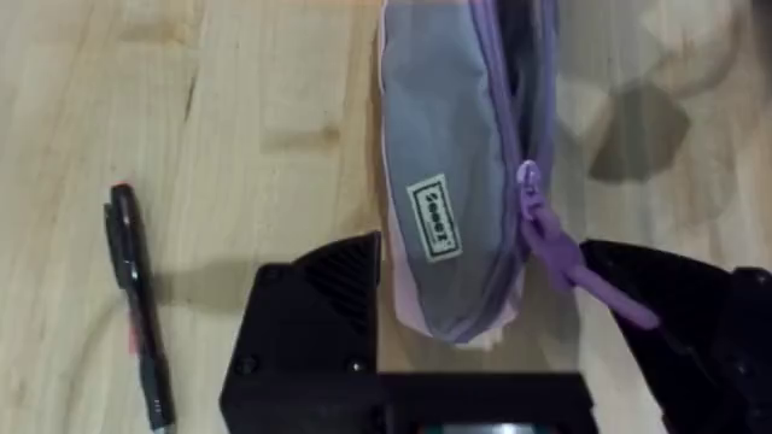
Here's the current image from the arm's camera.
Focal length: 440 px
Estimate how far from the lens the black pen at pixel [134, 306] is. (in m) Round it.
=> about 0.23 m
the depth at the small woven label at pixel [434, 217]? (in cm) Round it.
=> about 21 cm
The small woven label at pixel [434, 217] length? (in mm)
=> about 39 mm
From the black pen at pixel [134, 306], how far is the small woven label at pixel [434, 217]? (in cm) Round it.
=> about 16 cm
